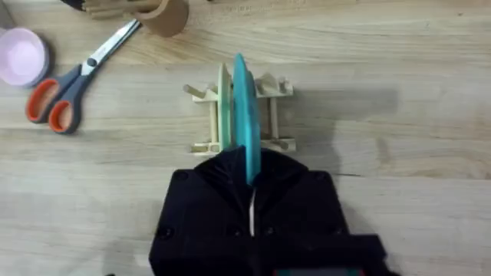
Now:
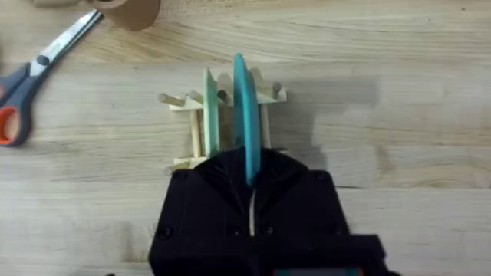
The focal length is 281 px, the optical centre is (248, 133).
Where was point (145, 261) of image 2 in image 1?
hidden
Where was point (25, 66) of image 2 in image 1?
[78, 67]
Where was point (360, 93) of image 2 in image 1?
[363, 90]
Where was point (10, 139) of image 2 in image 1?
[63, 128]
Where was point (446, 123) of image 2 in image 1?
[443, 118]
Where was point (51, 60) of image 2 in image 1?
[98, 62]
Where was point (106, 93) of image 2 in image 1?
[142, 90]
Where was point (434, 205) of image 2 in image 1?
[431, 193]
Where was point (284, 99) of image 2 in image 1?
[290, 93]
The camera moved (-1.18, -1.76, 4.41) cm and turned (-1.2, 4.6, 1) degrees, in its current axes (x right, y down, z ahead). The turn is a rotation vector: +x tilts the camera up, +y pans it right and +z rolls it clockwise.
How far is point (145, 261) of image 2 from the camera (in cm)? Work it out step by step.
In image 1: hidden, so can't triangulate
Estimated depth: about 31.8 cm
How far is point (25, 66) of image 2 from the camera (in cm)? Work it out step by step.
In image 1: (78, 67)
Lens distortion: small
With the camera's turn undone = (78, 67) rotated by (1.2, -4.6, -1) degrees = (43, 60)
Shift in x = 43 - 25 = 18 px
Pixels from centre = 43 - 248 = -205 px
Depth = (focal length * move right - pixels from centre * move ahead) / shift = (281 * (-1.18) - (-205) * 4.41) / 18 = (-331.58 - (-904.05)) / 18 = 572.47 / 18 = 31.8 cm
